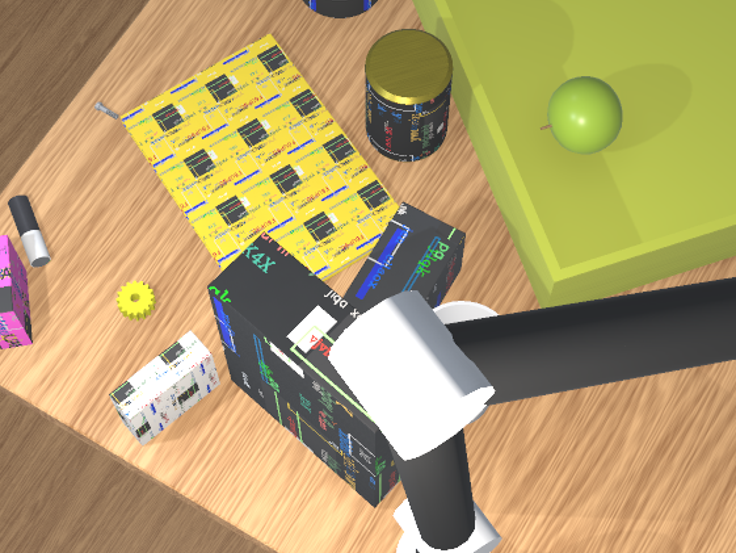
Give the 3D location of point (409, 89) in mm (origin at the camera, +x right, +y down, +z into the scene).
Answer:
(35, -155, 1233)

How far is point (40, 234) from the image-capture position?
128.7 cm

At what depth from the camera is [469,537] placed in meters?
1.031

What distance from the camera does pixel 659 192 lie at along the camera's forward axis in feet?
4.310

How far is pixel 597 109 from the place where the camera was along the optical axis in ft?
4.176

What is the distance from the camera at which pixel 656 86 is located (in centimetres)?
135.7

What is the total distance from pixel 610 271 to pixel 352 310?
0.271 metres

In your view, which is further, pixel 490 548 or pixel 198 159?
pixel 198 159

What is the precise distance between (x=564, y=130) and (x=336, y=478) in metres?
0.359

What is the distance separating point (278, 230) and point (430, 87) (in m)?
0.185

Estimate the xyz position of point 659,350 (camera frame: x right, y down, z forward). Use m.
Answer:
(0.142, 0.036, 0.723)

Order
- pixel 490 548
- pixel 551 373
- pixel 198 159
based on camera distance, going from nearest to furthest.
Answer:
pixel 551 373, pixel 490 548, pixel 198 159

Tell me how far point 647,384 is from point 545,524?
151 millimetres

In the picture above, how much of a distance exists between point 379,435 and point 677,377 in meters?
0.330

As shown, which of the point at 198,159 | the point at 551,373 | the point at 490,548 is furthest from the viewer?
the point at 198,159

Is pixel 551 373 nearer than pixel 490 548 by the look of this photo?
Yes

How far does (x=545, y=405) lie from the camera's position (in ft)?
4.063

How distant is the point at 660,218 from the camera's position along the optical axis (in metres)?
1.304

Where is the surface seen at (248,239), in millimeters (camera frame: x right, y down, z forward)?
(-104, -32, 1288)

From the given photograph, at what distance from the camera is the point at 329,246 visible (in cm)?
128.6

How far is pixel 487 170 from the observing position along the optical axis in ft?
4.300

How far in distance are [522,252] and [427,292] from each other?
120mm
